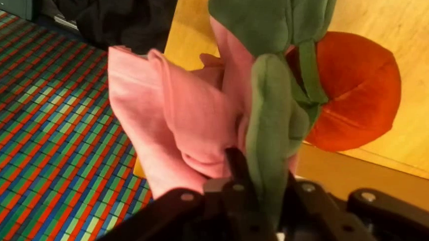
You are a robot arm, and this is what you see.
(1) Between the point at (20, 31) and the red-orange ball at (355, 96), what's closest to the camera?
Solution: The red-orange ball at (355, 96).
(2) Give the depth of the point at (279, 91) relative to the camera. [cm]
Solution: 15.0 centimetres.
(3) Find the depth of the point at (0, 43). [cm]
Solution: 117.9 centimetres.
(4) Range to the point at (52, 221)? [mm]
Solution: 807 millimetres.
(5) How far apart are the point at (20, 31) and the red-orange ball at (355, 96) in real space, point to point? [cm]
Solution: 135.4 centimetres.
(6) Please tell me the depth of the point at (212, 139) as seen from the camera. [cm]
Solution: 18.4 centimetres.
